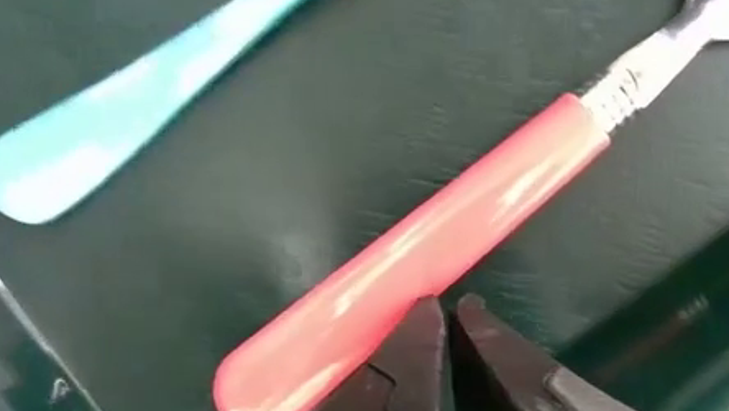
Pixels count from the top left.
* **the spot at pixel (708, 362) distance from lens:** 10 centimeters
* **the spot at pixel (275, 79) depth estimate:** 12 centimeters
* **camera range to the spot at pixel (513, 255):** 11 centimeters
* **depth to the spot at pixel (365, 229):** 12 centimeters
